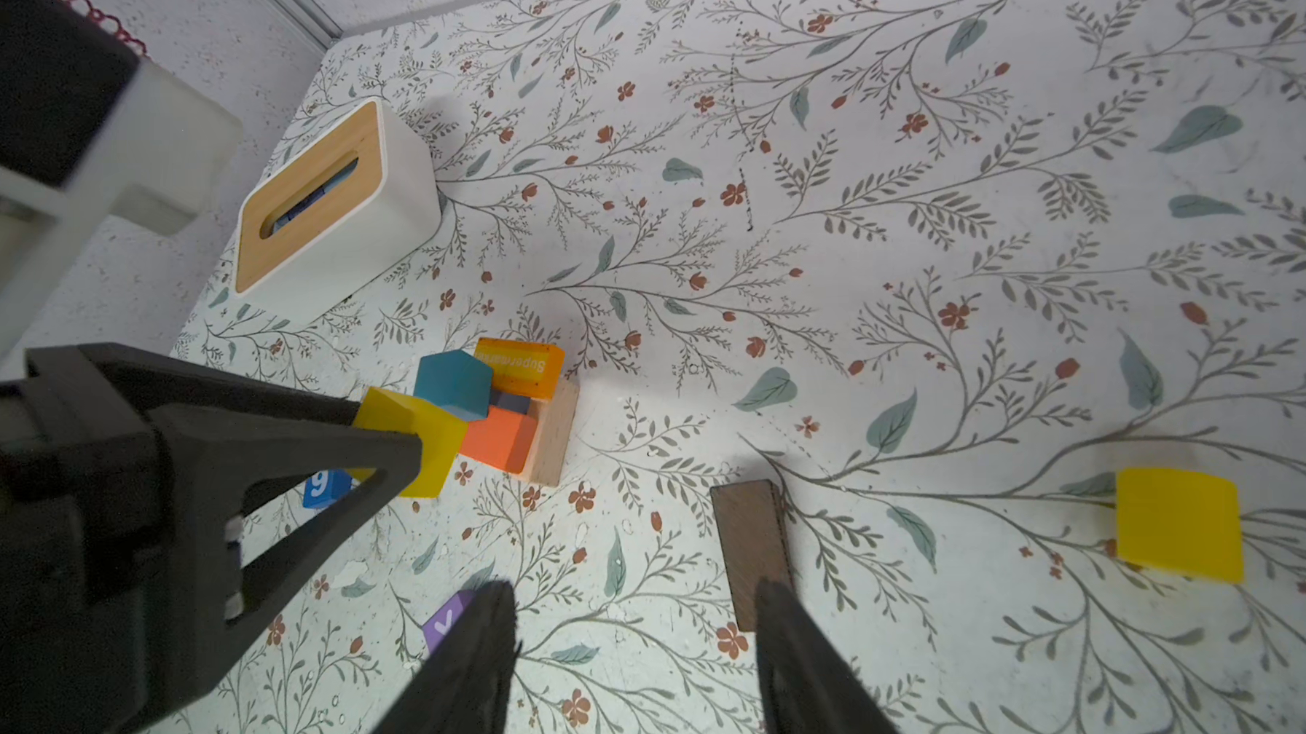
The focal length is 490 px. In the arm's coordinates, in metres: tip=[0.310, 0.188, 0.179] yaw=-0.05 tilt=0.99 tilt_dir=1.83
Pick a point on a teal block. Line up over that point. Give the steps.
Teal block: at (452, 375)
Where the gripper would land: (779, 592)
Gap right in the picture: about -0.145 m
Gap up in the picture: about 0.099 m
Picture right, in the arm's axes = (cos(yaw), sin(yaw)) = (cos(-0.05), sin(-0.05)) = (0.999, -0.050)
Picture up, in the arm's axes = (-sin(yaw), cos(yaw)) = (0.050, 0.999)
Move = gap right * picture right + gap up * picture up = -0.145 * (0.999, -0.050) + 0.099 * (0.050, 0.999) = (-0.140, 0.106) m
Target = tip + move = (0.310, 0.188) + (-0.140, 0.106) = (0.170, 0.294) m
Length of the move = sqrt((-0.140)^2 + 0.106^2) = 0.176 m
Already lined up (within 0.02 m)? 0.176 >= 0.02, so no
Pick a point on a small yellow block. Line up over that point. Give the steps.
Small yellow block: at (1175, 509)
Where the gripper would land: (779, 592)
Gap right in the picture: about 0.143 m
Gap up in the picture: about 0.024 m
Picture right, in the arm's axes = (cos(yaw), sin(yaw)) = (cos(-0.05), sin(-0.05)) = (0.999, -0.050)
Picture up, in the arm's axes = (-sin(yaw), cos(yaw)) = (0.050, 0.999)
Move = gap right * picture right + gap up * picture up = 0.143 * (0.999, -0.050) + 0.024 * (0.050, 0.999) = (0.144, 0.017) m
Target = tip + move = (0.310, 0.188) + (0.144, 0.017) = (0.454, 0.205) m
Length of the move = sqrt(0.144^2 + 0.017^2) = 0.145 m
Already lined up (within 0.02 m)? 0.145 >= 0.02, so no
